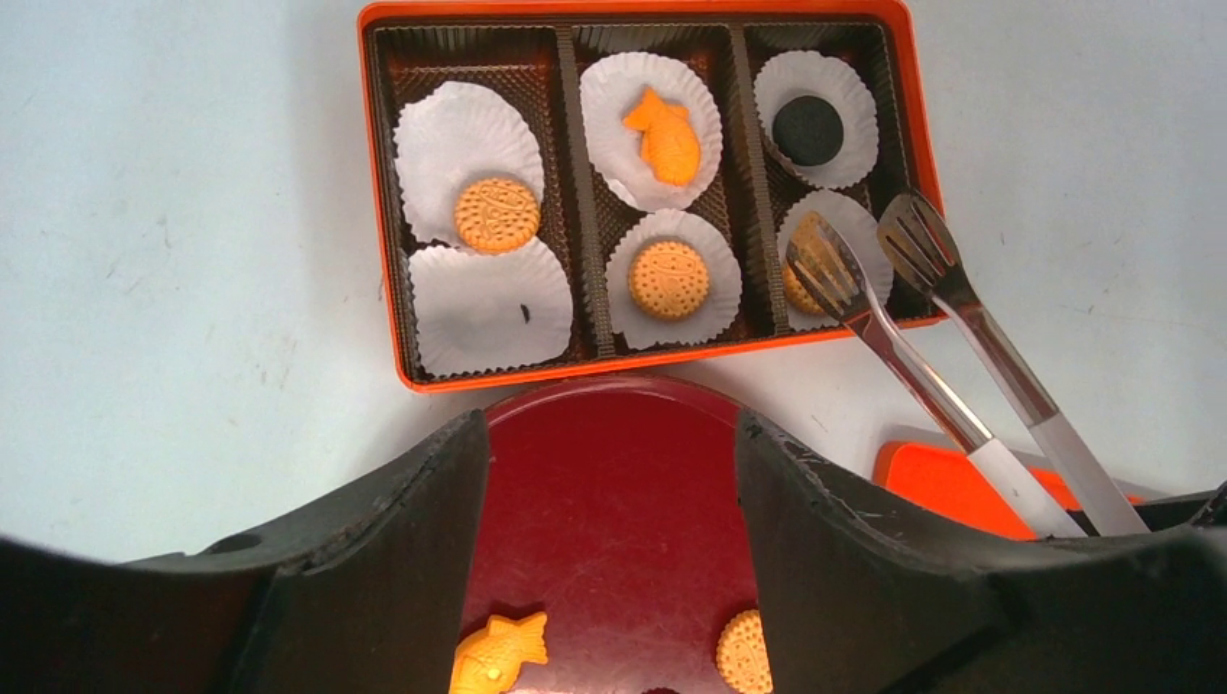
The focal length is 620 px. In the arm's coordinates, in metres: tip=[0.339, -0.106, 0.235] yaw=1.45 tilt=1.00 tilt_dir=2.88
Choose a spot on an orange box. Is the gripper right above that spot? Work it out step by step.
Orange box: pixel (517, 46)
Going straight down, the gripper lands at: (536, 419)
Gap right in the picture ≈ -0.015 m
Gap up in the picture ≈ 0.215 m
Picture right, in the arm's axes = (cos(yaw), sin(yaw)) = (cos(1.45), sin(1.45)) = (0.121, 0.993)
Picture up, in the arm's axes = (-sin(yaw), cos(yaw)) = (-0.993, 0.121)
Move = gap right × picture right + gap up × picture up = -0.015 × (0.121, 0.993) + 0.215 × (-0.993, 0.121) = (-0.215, 0.011) m
Goal = tip + move = (0.339, -0.106) + (-0.215, 0.011) = (0.124, -0.095) m
Length of the move = √((-0.215)² + 0.011²) = 0.215 m
Lined up (within 0.02 m)? 0.215 ≥ 0.02, so no
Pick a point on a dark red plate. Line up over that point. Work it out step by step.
Dark red plate: pixel (611, 535)
Going straight down, the gripper lands at: (536, 419)
Gap right in the picture ≈ 0.045 m
Gap up in the picture ≈ -0.069 m
Picture right, in the arm's axes = (cos(yaw), sin(yaw)) = (cos(1.45), sin(1.45)) = (0.121, 0.993)
Picture up, in the arm's axes = (-sin(yaw), cos(yaw)) = (-0.993, 0.121)
Move = gap right × picture right + gap up × picture up = 0.045 × (0.121, 0.993) + (-0.069) × (-0.993, 0.121) = (0.074, 0.036) m
Goal = tip + move = (0.339, -0.106) + (0.074, 0.036) = (0.413, -0.070) m
Length of the move = √(0.074² + 0.036²) = 0.082 m
Lined up already (within 0.02 m)? 0.082 ≥ 0.02, so no
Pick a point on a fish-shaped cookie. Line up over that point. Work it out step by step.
Fish-shaped cookie: pixel (657, 119)
Going straight down, the gripper lands at: (536, 419)
Gap right in the picture ≈ 0.071 m
Gap up in the picture ≈ 0.182 m
Picture right, in the arm's axes = (cos(yaw), sin(yaw)) = (cos(1.45), sin(1.45)) = (0.121, 0.993)
Picture up, in the arm's axes = (-sin(yaw), cos(yaw)) = (-0.993, 0.121)
Move = gap right × picture right + gap up × picture up = 0.071 × (0.121, 0.993) + 0.182 × (-0.993, 0.121) = (-0.172, 0.093) m
Goal = tip + move = (0.339, -0.106) + (-0.172, 0.093) = (0.167, -0.013) m
Length of the move = √((-0.172)² + 0.093²) = 0.196 m
Lined up already (within 0.02 m)? 0.196 ≥ 0.02, so no
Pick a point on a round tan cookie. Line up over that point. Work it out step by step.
Round tan cookie: pixel (497, 206)
Going straight down, the gripper lands at: (536, 419)
Gap right in the picture ≈ -0.025 m
Gap up in the picture ≈ 0.120 m
Picture right, in the arm's axes = (cos(yaw), sin(yaw)) = (cos(1.45), sin(1.45)) = (0.121, 0.993)
Picture up, in the arm's axes = (-sin(yaw), cos(yaw)) = (-0.993, 0.121)
Move = gap right × picture right + gap up × picture up = -0.025 × (0.121, 0.993) + 0.120 × (-0.993, 0.121) = (-0.122, -0.010) m
Goal = tip + move = (0.339, -0.106) + (-0.122, -0.010) = (0.217, -0.116) m
Length of the move = √((-0.122)² + (-0.010)²) = 0.122 m
Lined up already (within 0.02 m)? 0.122 ≥ 0.02, so no
